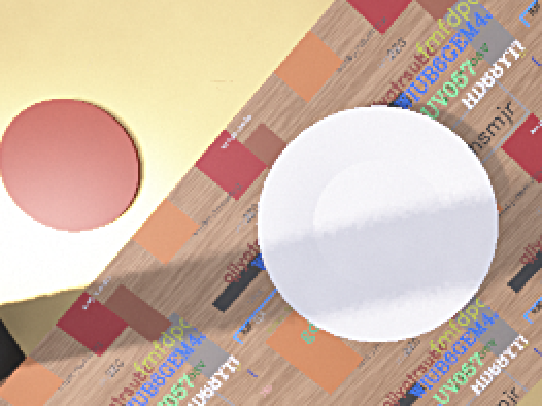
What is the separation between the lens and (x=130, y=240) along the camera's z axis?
1.265ft

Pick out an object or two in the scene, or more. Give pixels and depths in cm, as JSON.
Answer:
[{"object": "coaster", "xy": [69, 165], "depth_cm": 38.6}, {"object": "plate", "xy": [378, 223], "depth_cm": 33.6}]

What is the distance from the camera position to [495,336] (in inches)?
13.01

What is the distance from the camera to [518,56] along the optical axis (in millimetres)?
299

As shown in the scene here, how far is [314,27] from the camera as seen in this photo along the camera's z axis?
332mm

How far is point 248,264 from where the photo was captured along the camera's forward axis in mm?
368
